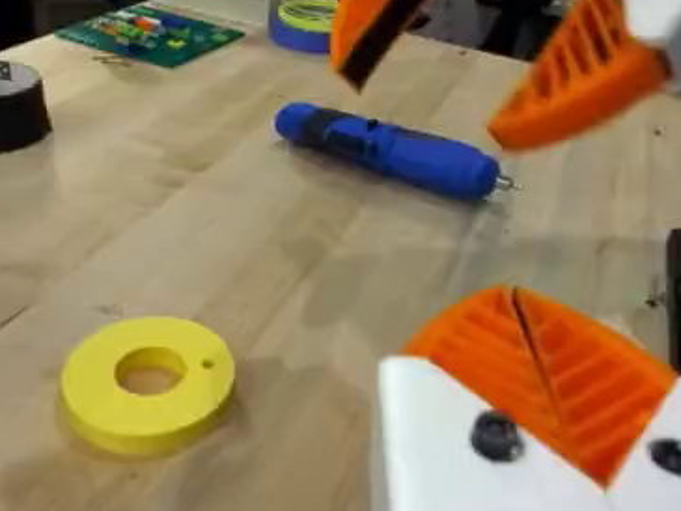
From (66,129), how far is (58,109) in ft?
0.15

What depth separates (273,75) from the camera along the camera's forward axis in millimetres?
791

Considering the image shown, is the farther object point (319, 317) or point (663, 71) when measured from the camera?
point (319, 317)

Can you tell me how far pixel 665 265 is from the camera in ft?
1.79

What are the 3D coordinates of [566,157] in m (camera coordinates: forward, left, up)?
(0.694, -0.230, 0.100)

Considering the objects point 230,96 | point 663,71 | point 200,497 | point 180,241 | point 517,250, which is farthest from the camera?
point 230,96

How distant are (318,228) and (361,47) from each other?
233mm

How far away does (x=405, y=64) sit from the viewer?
0.88 metres

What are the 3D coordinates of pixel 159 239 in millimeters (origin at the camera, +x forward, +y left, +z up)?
(491, 130, 11)

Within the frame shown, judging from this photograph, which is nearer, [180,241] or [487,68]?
[180,241]

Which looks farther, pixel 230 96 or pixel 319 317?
pixel 230 96

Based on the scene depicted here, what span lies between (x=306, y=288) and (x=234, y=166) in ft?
0.58

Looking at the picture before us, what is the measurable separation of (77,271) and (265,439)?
0.617 feet

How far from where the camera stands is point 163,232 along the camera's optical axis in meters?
0.50

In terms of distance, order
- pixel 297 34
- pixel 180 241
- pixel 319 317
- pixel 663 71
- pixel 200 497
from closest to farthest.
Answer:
pixel 663 71, pixel 200 497, pixel 319 317, pixel 180 241, pixel 297 34

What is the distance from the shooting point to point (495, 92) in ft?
2.73

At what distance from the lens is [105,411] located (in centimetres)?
33.7

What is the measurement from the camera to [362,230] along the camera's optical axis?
1.757 feet

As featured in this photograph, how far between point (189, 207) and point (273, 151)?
12.6 cm

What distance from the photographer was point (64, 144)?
0.59 metres

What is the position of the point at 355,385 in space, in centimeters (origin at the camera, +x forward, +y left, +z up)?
(39.4, -0.9, -7.6)

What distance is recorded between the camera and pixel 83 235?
0.48 metres

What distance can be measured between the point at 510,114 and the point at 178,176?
38.8 centimetres
